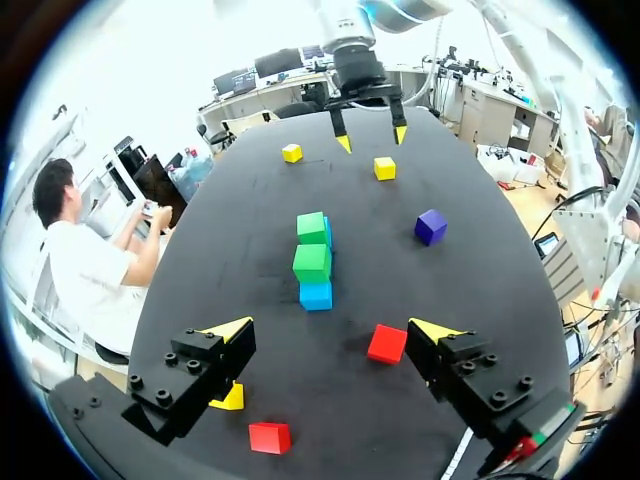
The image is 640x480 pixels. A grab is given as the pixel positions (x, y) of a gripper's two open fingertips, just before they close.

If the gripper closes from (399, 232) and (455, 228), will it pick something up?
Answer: Yes

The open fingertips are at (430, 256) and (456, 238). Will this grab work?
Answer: No

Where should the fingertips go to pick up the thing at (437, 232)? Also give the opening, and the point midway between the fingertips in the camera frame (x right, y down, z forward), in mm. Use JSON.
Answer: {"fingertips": [[422, 211], [435, 257]], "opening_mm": 83, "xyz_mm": [134, -16, 263]}

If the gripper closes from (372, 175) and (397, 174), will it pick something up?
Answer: Yes

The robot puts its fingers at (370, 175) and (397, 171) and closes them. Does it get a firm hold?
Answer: Yes

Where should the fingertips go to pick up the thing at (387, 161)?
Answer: [[370, 174], [398, 171]]

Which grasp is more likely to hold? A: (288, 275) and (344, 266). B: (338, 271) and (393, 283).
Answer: A

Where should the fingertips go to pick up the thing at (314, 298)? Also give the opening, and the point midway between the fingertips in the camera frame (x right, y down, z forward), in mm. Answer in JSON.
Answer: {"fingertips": [[292, 280], [340, 279]], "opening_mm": 53, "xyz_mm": [-15, 38, 223]}

